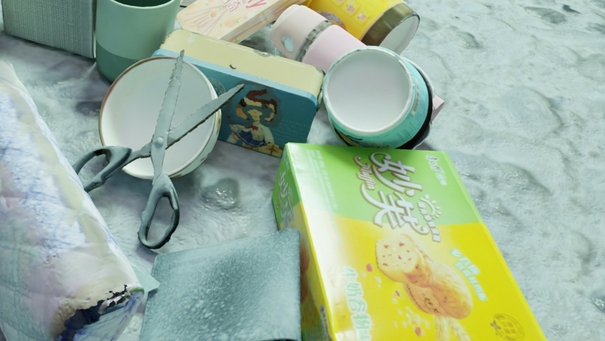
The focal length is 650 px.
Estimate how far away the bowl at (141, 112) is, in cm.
59.9
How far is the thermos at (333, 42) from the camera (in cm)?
71.7
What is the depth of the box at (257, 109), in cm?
64.9
